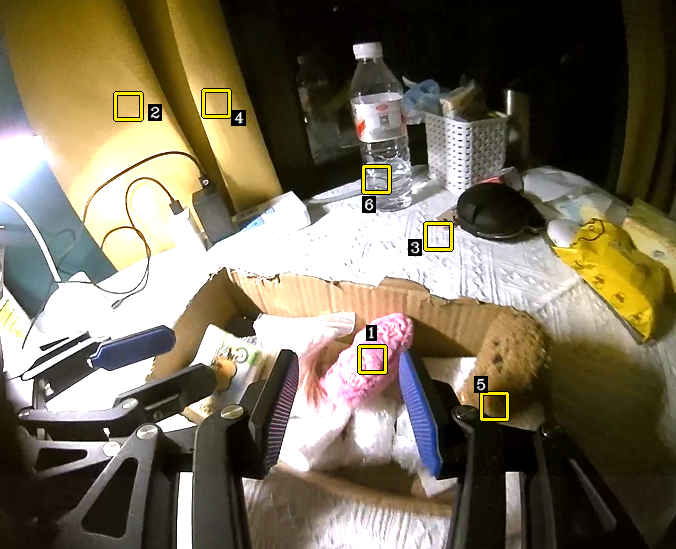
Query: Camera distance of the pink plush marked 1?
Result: ~175 mm.
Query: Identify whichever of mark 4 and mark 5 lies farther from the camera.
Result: Mark 4.
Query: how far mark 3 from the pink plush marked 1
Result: ~215 mm.
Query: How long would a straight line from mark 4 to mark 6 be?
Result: ~225 mm.
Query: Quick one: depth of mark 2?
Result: ~237 mm.
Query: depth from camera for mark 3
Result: ~339 mm.
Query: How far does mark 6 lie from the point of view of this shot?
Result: ~370 mm.
